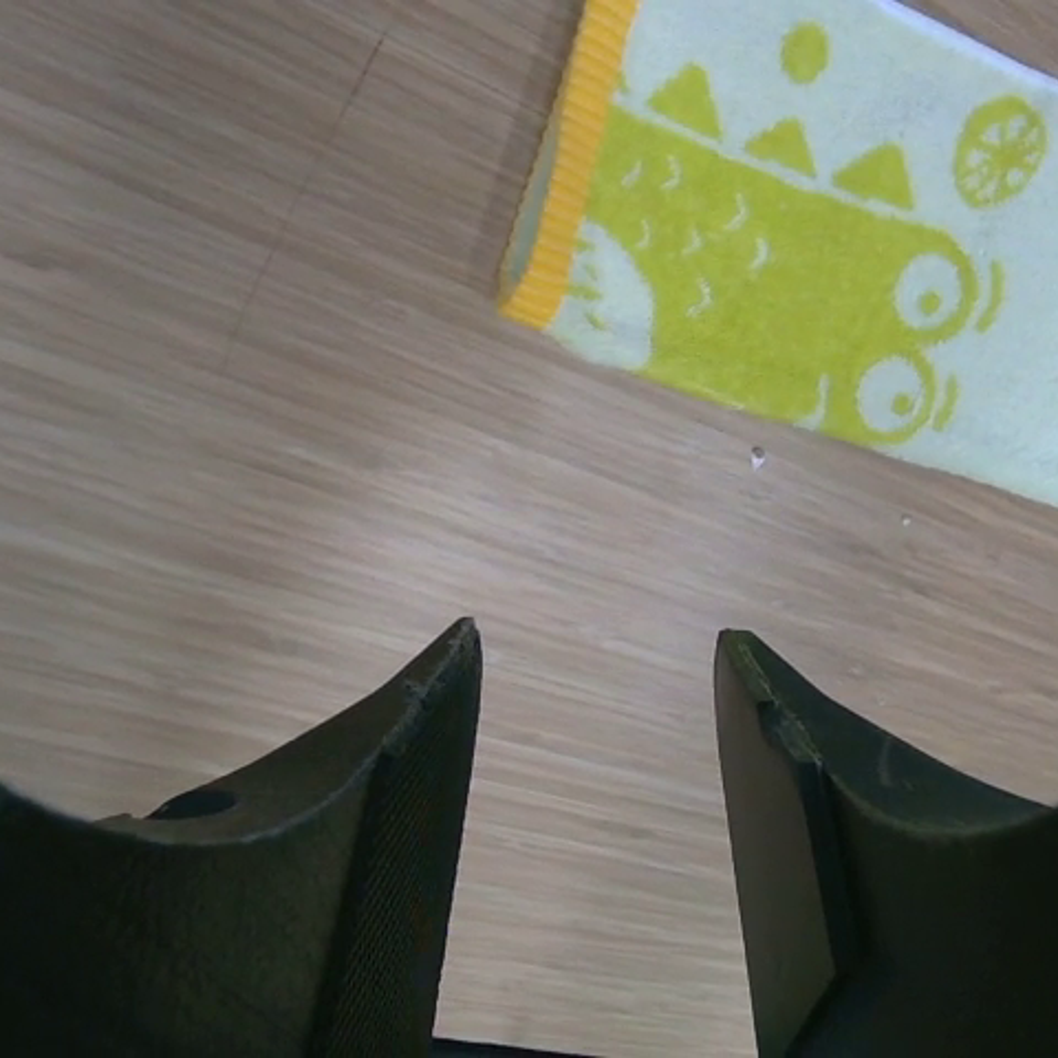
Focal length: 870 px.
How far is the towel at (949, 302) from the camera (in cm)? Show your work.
Physical size ≈ 12.9 cm
Endpoints: (902, 456), (1022, 66)
Size in pixels = √((1022 − 902)² + (456 − 66)²) = 408 px
Depth = focal length × physical size / size in pixels = 870 × 12.9 / 408 = 27.5 cm
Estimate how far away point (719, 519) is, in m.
0.30
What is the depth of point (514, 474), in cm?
27.9
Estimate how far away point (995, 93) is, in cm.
27.2
